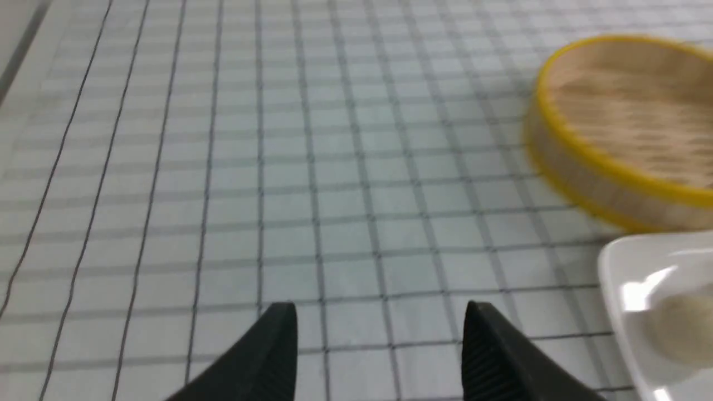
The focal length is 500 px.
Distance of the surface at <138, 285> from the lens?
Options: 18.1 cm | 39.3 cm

39.3 cm

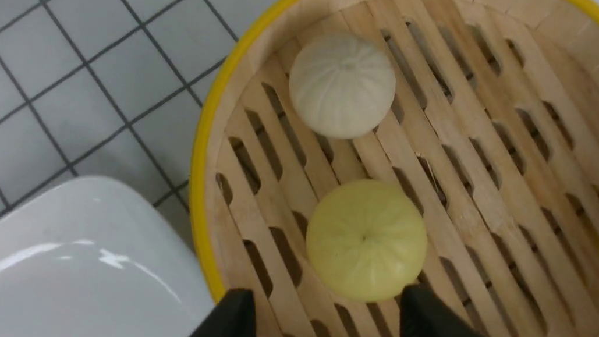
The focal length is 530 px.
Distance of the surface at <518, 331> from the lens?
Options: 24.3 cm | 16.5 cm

24.3 cm

